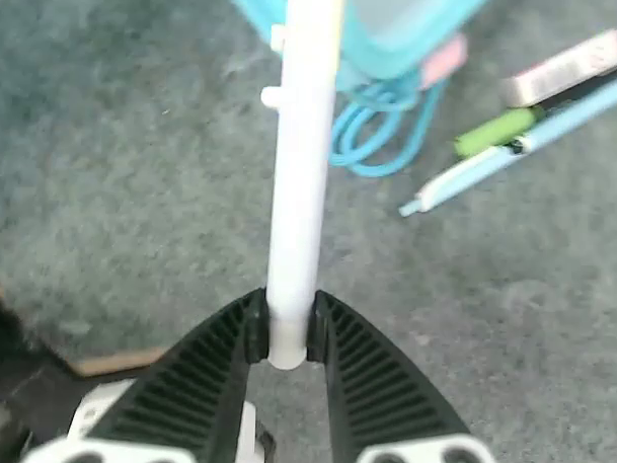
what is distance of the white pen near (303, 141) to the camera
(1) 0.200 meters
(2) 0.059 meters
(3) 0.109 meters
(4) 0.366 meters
(3)
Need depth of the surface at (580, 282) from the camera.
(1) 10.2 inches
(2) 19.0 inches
(1)
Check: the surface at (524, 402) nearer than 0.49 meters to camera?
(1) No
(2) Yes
(2)
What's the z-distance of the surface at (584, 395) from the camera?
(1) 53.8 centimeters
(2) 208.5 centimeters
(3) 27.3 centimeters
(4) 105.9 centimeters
(3)
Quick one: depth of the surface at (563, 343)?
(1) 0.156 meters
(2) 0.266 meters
(2)
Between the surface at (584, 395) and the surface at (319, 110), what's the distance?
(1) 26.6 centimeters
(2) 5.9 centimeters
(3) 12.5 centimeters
(1)
